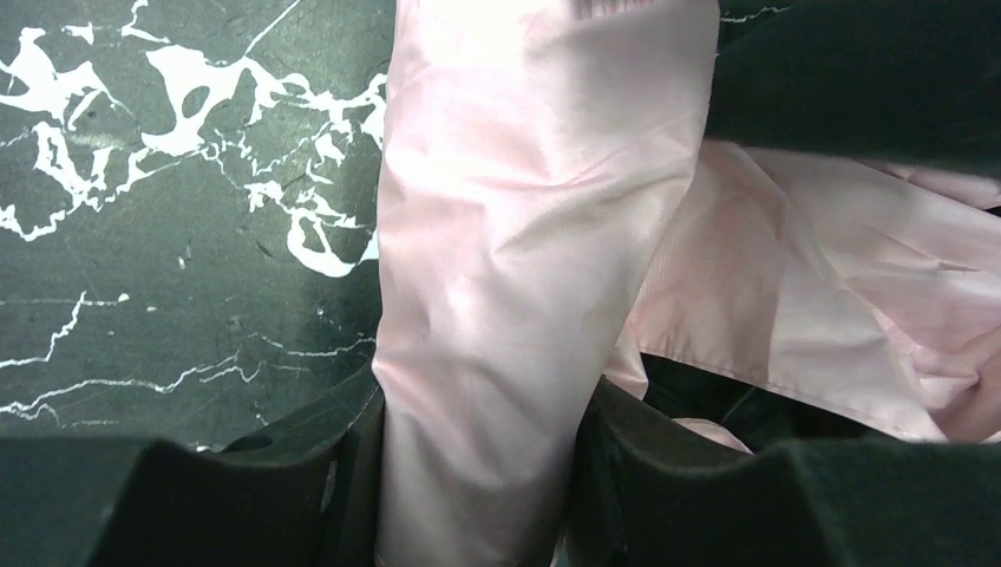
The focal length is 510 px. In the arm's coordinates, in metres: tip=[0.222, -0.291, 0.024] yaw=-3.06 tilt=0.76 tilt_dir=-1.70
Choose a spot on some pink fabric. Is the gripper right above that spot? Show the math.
Pink fabric: pixel (818, 262)
Spot straight below the gripper: (483, 348)
Gap right in the image ≈ 0.109 m
Gap up in the image ≈ 0.024 m
Image right, in the arm's axes = (cos(yaw), sin(yaw)) = (cos(-3.06), sin(-3.06)) = (-0.997, -0.082)
Image up, in the arm's axes = (-sin(yaw), cos(yaw)) = (0.082, -0.997)
Move = gap right · image right + gap up · image up = 0.109 · (-0.997, -0.082) + 0.024 · (0.082, -0.997) = (-0.107, -0.033) m
Target = tip + move = (0.222, -0.291) + (-0.107, -0.033) = (0.115, -0.324) m
Length of the move = √((-0.107)² + (-0.033)²) = 0.112 m
Lined up (within 0.02 m)? 0.112 ≥ 0.02, so no
